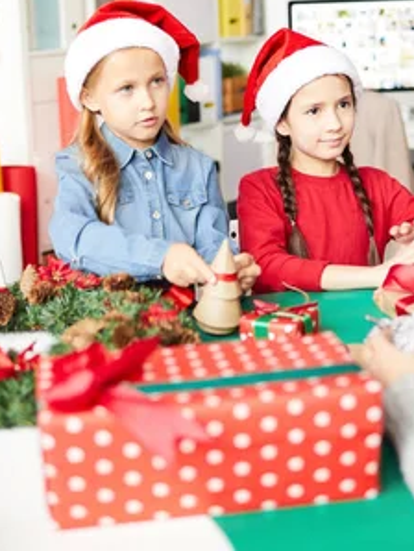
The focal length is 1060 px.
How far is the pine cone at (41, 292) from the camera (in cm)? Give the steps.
Edge pixels: (27, 302), (52, 284)
Real size ≈ 4.9 cm
Size in the image = √((52 - 27)² + (302 - 284)²) = 31 px
Distance from the camera = focal length · real size / size in the image = 1060 · 4.9 / 31 = 167.5 cm
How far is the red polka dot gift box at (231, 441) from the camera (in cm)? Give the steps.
Edge pixels: (40, 445), (384, 413)
Real size ≈ 33.9 cm
Size in the image = √((384 - 40)² + (445 - 413)²) = 345 px
Distance from the camera = focal length · real size / size in the image = 1060 · 33.9 / 345 = 104.2 cm
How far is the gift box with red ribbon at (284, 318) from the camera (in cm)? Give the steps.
Edge pixels: (240, 320), (320, 320)
Real size ≈ 11.3 cm
Size in the image = 320 - 240 = 80 px
Distance from the camera = focal length · real size / size in the image = 1060 · 11.3 / 80 = 149.7 cm
